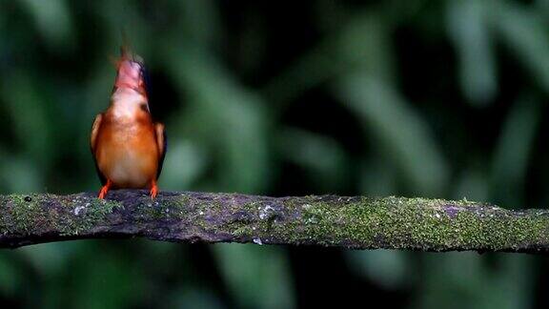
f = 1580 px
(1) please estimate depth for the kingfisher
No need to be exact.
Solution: 103 cm.
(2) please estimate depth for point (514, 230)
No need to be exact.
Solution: 88 cm.
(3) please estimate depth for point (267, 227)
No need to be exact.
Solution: 88 cm.
